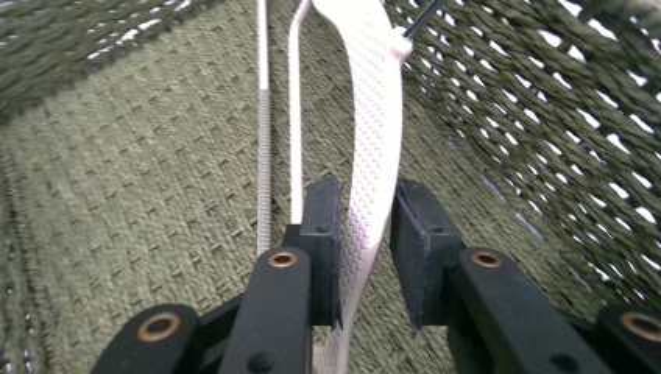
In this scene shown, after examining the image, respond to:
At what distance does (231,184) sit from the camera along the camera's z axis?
8.24 inches

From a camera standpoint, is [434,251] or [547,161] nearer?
[434,251]

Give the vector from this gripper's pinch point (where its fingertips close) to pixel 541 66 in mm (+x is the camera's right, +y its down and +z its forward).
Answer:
(66, -51, 6)

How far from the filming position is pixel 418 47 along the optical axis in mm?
177

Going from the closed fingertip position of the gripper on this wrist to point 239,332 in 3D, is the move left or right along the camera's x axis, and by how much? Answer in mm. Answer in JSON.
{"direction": "left", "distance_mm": 24}

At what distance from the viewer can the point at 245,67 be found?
0.791 ft

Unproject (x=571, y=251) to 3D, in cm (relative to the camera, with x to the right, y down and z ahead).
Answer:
(12.1, 3.2, 16.9)

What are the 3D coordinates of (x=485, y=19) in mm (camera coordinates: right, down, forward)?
(60, -65, 129)

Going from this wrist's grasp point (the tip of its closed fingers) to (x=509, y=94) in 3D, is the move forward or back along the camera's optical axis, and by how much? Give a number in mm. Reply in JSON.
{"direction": "forward", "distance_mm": 29}

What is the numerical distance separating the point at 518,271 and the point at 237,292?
0.507 feet

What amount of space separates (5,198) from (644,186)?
33.0 centimetres

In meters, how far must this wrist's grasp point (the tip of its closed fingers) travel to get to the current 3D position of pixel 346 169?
0.092

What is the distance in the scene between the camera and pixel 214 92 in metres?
0.235

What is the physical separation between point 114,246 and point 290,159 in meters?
0.119

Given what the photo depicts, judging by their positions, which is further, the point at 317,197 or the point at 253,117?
the point at 253,117

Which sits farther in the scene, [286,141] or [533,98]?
[286,141]

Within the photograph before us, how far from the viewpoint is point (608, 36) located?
0.311 feet

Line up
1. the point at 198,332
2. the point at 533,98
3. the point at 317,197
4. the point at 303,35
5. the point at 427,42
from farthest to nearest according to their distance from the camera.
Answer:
the point at 303,35
the point at 427,42
the point at 533,98
the point at 317,197
the point at 198,332

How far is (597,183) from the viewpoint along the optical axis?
0.427ft

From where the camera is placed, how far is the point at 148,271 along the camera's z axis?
0.640 ft

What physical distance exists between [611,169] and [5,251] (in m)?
0.299

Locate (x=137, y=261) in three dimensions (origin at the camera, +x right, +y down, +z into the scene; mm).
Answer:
(-114, 44, 198)

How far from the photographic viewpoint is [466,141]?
194 mm

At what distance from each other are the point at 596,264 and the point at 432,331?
0.277 feet

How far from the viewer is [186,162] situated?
218 mm

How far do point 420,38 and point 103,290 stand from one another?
8.80 inches

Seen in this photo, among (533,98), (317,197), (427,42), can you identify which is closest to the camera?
(317,197)
